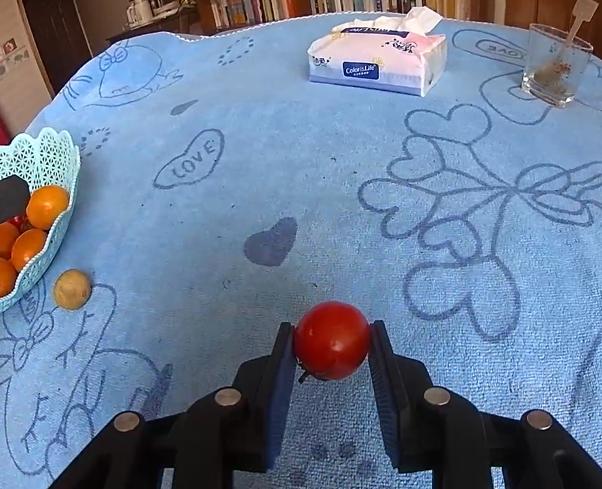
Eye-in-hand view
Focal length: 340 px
A straight line from the small tan fruit at pixel (71, 289) to the blue towel-covered table at pixel (501, 240) would be 26.4 centimeters long.
Of the small tan fruit at pixel (71, 289) and the tissue pack at pixel (376, 60), nearest the camera position is the small tan fruit.
From the camera's viewpoint, the closer of the pale teal lattice basket at pixel (53, 152) and the spoon at pixel (554, 65) is the spoon.
In the comparison between the blue towel-covered table at pixel (501, 240) and the point at (324, 157), the closer to the camera is the blue towel-covered table at pixel (501, 240).
In camera coordinates, the point at (568, 67) has a depth of 22.0 centimeters.
Along the camera's viewing axis, the point at (295, 387) is 14.1 centimeters out.
The direct distance between the pale teal lattice basket at pixel (53, 152) and the spoon at pixel (554, 65) works out to 50.7 centimeters.
Measured from the camera, the point at (385, 48) is 27.0 centimeters away.
